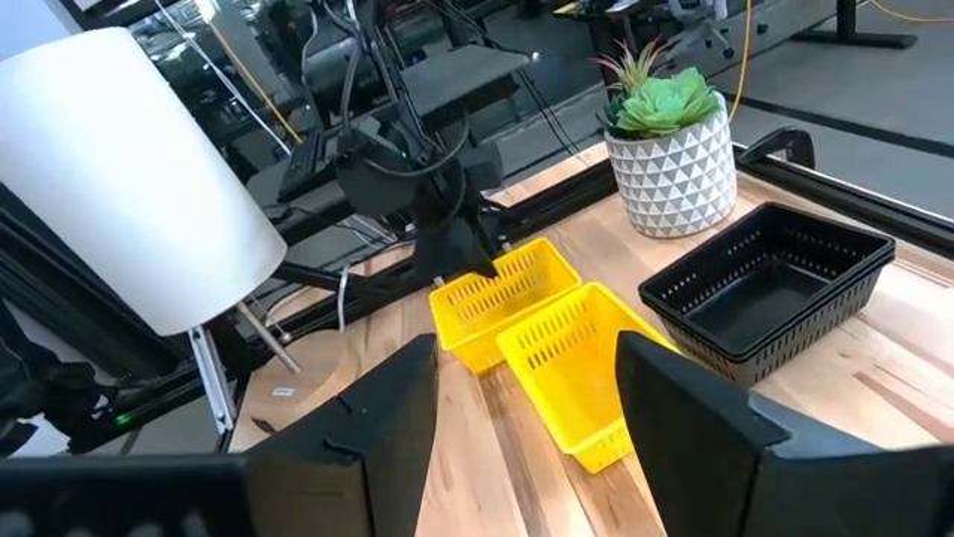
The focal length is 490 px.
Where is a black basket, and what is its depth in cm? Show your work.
Pixel: (753, 296)
Edges: (735, 223), (815, 339)
Span in the image = √((815 − 735)² + (339 − 223)²) = 141 px
Real span ≈ 12.1 cm
Distance from the camera = focal length × real span ÷ span in the image = 490 × 12.1 ÷ 141 = 42.0 cm
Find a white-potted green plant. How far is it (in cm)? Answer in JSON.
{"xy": [664, 120], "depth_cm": 49.6}
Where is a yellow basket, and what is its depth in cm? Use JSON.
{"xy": [479, 305], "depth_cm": 57.6}
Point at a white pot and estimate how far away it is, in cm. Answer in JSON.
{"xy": [674, 170], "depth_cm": 51.6}
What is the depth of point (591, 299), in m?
0.468
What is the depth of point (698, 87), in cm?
50.2
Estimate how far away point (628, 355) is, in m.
0.098
